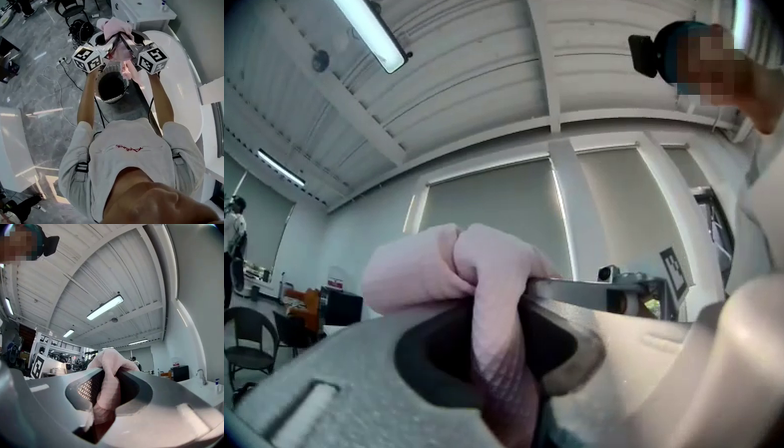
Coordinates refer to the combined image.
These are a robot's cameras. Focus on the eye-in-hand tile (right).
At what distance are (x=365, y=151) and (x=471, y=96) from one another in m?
1.77

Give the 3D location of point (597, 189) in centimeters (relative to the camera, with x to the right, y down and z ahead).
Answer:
(82.9, -30.5, 120.1)

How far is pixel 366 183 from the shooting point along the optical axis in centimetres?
197.8

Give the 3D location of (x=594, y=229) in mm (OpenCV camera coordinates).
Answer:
(606, 41, 928)

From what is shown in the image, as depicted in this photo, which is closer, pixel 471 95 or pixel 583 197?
pixel 583 197

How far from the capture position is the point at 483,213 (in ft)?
4.70

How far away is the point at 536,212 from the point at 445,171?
1197 mm

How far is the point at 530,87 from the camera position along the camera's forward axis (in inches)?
44.27

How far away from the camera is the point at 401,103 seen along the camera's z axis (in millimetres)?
1141

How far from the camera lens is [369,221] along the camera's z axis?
1786mm

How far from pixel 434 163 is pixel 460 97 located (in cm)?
88.8

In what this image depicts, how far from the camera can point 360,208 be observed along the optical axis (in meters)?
2.10

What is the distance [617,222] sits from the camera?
103.8 cm

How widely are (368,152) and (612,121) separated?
125.63 inches

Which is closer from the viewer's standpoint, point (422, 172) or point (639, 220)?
point (639, 220)

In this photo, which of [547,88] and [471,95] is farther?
[471,95]

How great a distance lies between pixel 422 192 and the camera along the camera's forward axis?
1770 millimetres
